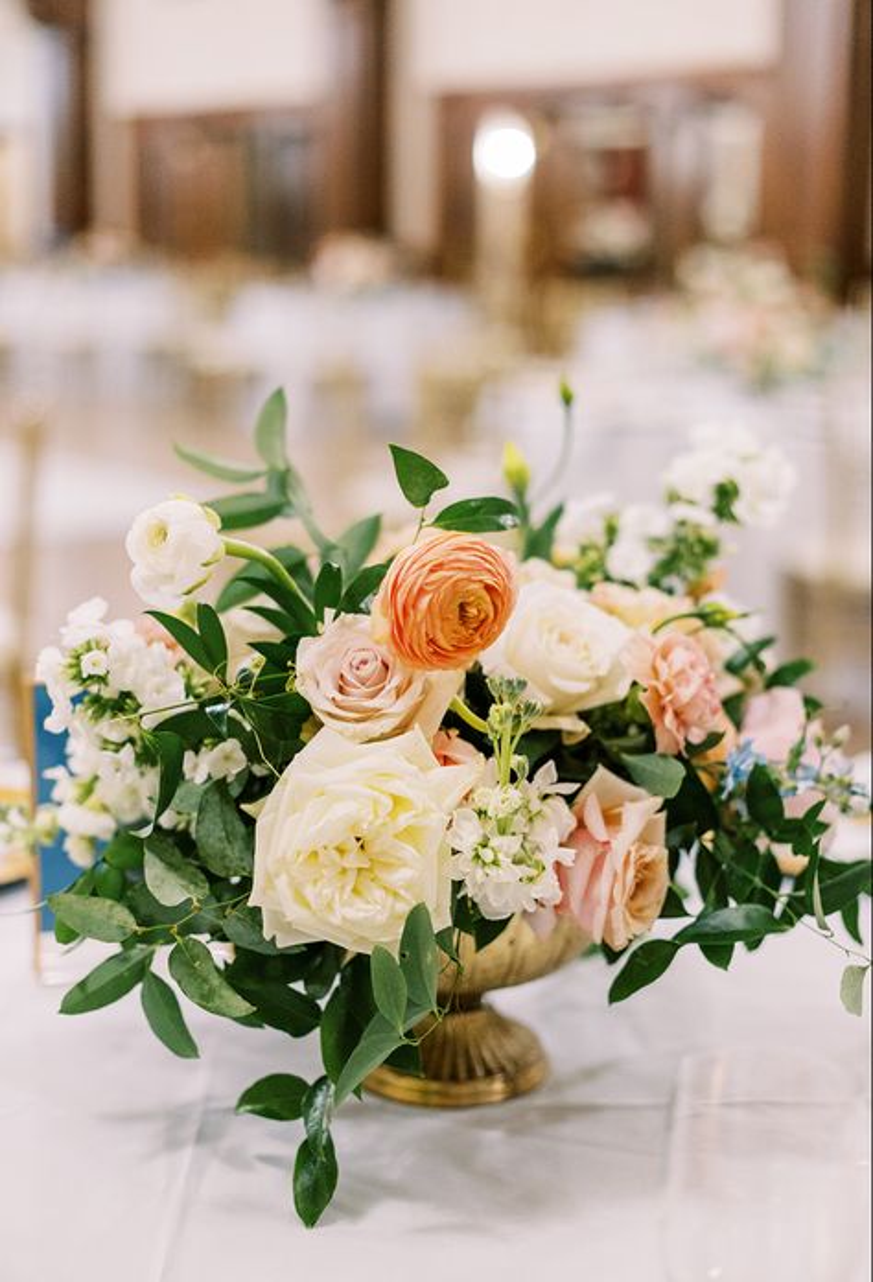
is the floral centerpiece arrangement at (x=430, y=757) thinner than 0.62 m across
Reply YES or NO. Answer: YES
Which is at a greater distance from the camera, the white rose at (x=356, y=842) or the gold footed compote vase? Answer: The gold footed compote vase is more distant.
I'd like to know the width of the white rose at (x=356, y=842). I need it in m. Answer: Probably around 0.10 m.
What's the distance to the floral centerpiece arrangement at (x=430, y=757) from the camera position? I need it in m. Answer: 1.22 m or so.
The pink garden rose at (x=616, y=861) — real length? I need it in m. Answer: It's 0.08 m long.
